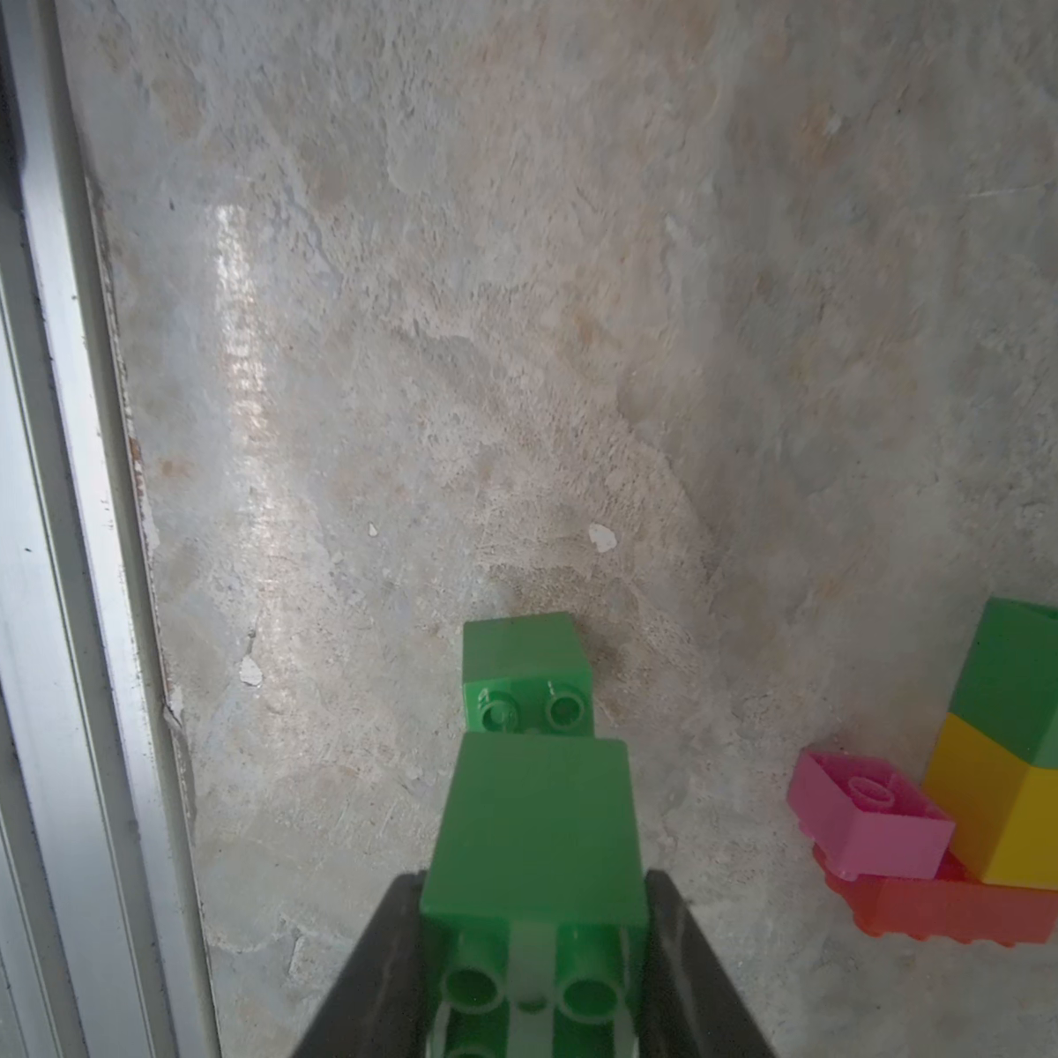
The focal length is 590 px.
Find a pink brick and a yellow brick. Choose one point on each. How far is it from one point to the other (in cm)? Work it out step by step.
Pink brick: pixel (877, 828), depth: about 17.4 cm
Yellow brick: pixel (1030, 813), depth: about 17.4 cm
Offset across the image: about 4.6 cm
Depth offset = 17.4 - 17.4 = 0.0 cm
Straight-line distance = sqrt(offset across the image^2 + depth offset^2) = sqrt(4.6^2 + 0.0^2) = 4.6 cm
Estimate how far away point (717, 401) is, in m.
0.17
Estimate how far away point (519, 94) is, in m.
0.15
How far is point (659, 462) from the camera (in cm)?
17.6
